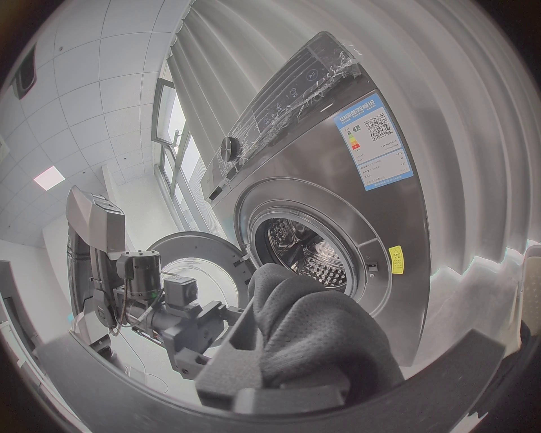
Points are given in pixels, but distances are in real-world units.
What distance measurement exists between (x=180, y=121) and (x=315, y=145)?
8.061ft

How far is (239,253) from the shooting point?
49.2cm

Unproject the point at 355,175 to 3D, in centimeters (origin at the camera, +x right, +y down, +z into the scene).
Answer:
(11.6, -5.5, 17.9)

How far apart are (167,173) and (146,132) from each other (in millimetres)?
1279

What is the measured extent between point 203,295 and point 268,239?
0.284 meters

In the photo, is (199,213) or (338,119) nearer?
(338,119)

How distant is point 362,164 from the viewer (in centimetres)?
16.7

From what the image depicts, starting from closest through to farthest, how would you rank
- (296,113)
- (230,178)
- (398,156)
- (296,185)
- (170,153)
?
(398,156)
(296,113)
(296,185)
(230,178)
(170,153)

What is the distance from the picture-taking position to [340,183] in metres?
0.199

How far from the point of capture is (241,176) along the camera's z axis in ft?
1.113

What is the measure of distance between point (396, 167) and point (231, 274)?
0.505m

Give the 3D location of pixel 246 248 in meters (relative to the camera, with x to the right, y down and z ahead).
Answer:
(-0.086, 0.115, 0.510)

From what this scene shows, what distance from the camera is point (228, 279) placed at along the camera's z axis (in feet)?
1.503

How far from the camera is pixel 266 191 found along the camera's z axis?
1.044ft

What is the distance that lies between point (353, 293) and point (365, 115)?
1.053 ft

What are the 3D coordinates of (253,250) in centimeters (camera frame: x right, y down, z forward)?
(-5.5, 11.3, 47.1)

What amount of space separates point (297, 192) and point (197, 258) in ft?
1.240

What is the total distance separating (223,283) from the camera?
1.401 feet

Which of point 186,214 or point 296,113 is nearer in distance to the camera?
point 296,113

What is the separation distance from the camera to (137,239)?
2654 mm

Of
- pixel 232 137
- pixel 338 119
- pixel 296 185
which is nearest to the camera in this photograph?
pixel 338 119

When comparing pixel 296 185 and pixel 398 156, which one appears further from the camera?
pixel 296 185

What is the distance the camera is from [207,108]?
2.970ft
